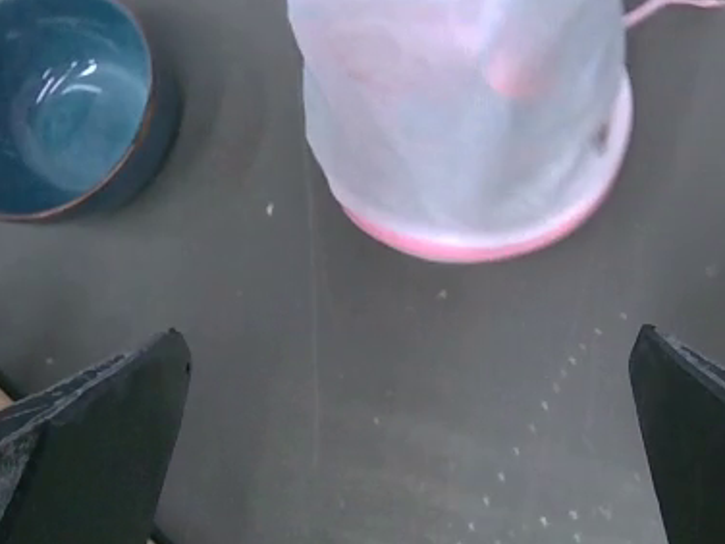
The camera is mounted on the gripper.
please estimate depth for the surface at (483, 458)
In cm, please. Format: JSON
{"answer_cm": 40}
What is the distance between the camera and the surface at (687, 74) in cm? Format: JSON
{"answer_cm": 40}
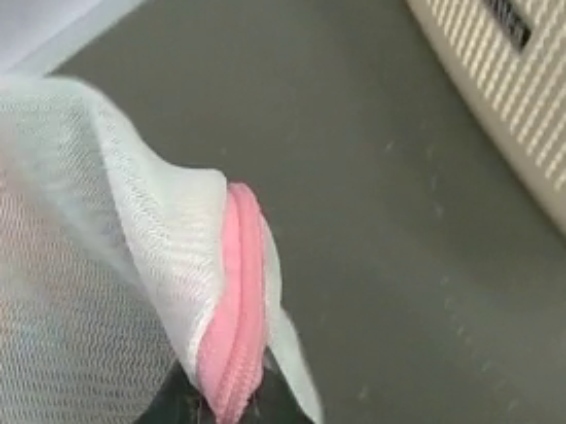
please estimate depth for the surface at (422, 192)
In cm, please. Format: JSON
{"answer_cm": 58}
What is the distance between the camera and the surface at (443, 91) in cm? Format: JSON
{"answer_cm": 63}
